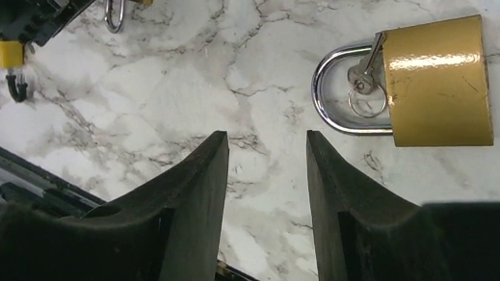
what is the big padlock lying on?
it's lying on a white marble-patterned surface.
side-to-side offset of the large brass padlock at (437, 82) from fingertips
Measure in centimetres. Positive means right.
8.6
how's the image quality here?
a bit soft and dim
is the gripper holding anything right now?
no, nothing between the fingers
